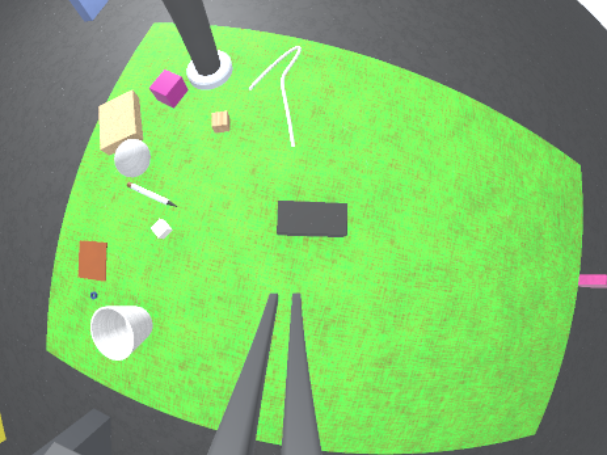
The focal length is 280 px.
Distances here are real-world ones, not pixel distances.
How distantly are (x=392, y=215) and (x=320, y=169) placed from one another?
14.7 cm

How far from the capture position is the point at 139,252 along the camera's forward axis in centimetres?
43.5

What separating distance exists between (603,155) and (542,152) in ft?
6.822

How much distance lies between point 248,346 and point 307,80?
0.489 metres

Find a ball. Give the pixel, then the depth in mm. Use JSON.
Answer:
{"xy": [133, 158], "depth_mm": 393}

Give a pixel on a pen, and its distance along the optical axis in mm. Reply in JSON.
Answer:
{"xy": [150, 194], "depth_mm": 438}

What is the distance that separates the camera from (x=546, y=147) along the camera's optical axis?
52.7 centimetres

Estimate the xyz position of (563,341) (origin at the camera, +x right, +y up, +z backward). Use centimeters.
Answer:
(67.0, -30.0, -47.2)

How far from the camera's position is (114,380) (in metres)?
0.402

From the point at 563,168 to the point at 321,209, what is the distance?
2.272 ft

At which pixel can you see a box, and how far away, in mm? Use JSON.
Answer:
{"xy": [312, 219], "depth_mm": 424}

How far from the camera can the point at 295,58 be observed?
0.490 metres

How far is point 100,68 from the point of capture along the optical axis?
1117 millimetres

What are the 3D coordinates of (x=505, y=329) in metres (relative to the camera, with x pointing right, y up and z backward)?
(0.423, -0.218, -0.465)

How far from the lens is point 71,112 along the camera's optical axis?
107.9 cm

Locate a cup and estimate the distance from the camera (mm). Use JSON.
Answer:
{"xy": [118, 332], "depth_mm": 387}

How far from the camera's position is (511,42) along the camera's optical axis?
4.446 feet

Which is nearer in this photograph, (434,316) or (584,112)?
(434,316)

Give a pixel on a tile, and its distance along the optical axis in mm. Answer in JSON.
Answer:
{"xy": [92, 260], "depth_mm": 423}

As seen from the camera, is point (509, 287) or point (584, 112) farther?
point (584, 112)

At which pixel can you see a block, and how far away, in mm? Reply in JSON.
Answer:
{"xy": [161, 228], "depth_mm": 421}

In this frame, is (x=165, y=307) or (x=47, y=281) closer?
(x=165, y=307)

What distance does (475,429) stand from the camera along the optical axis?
1.427 feet
